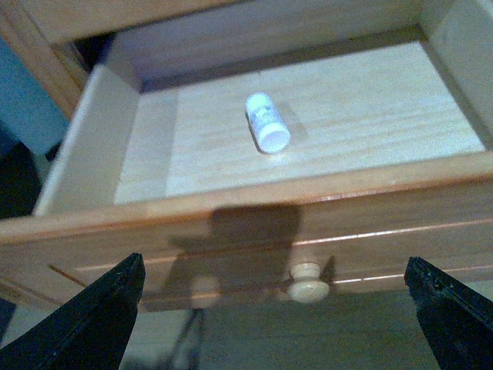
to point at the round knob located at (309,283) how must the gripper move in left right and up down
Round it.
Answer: Right by 3 centimetres, then down by 7 centimetres
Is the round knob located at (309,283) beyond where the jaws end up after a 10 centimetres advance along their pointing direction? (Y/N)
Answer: N
